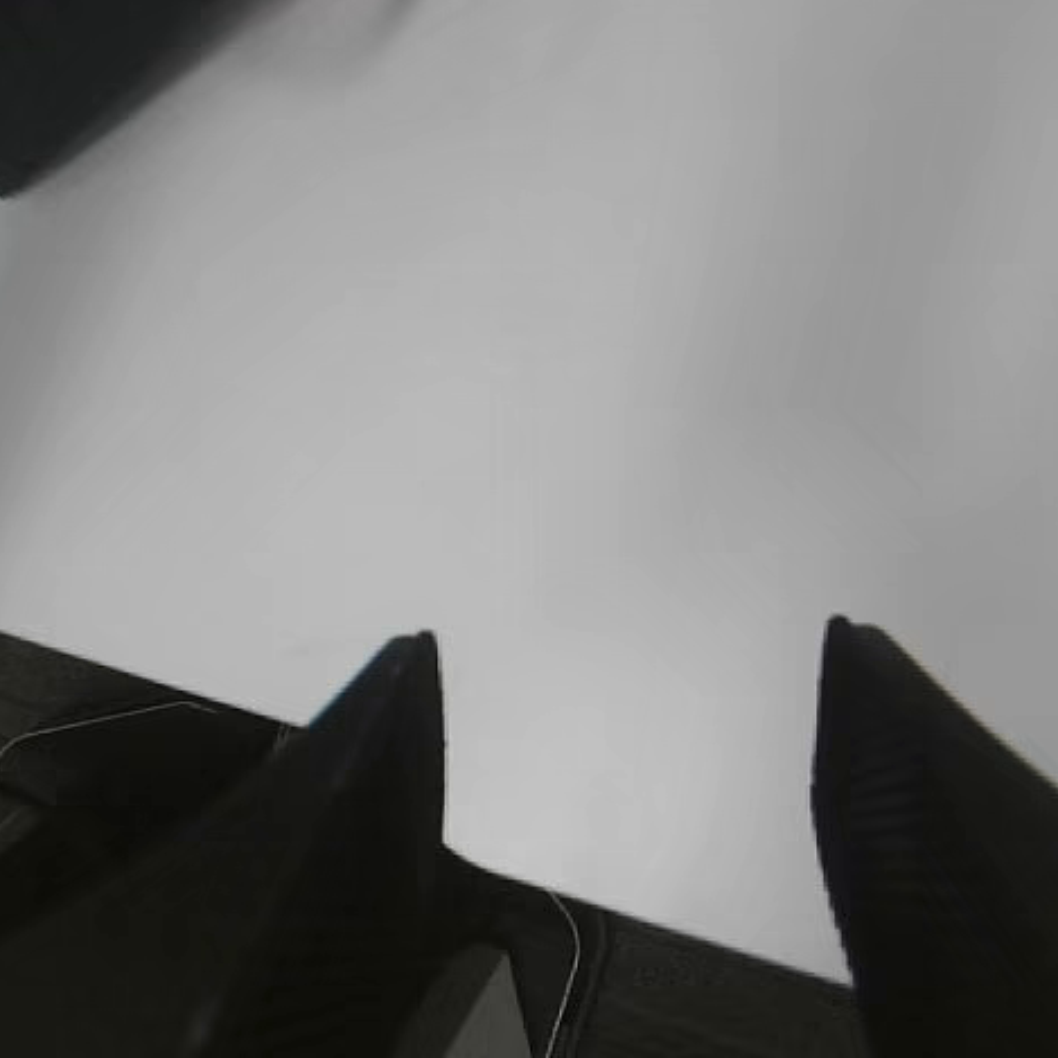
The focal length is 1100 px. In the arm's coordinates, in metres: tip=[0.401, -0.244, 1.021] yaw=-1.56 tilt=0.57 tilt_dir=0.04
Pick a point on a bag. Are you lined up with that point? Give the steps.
Bag: at (25, 68)
Where the gripper would land: (632, 658)
Error right in the image ≈ -0.190 m
Error up in the image ≈ 0.188 m
Image right, in the arm's axes = (cos(yaw), sin(yaw)) = (cos(-1.56), sin(-1.56)) = (0.011, -1.000)
Image up, in the arm's axes = (-sin(yaw), cos(yaw)) = (1.000, 0.011)
Move = error right · image right + error up · image up = -0.190 · (0.011, -1.000) + 0.188 · (1.000, 0.011) = (0.186, 0.192) m
Goal = tip + move = (0.401, -0.244) + (0.186, 0.192) = (0.587, -0.052) m
Length of the move = √(0.186² + 0.192²) = 0.267 m
Lined up (within 0.02 m)? 0.267 ≥ 0.02, so no
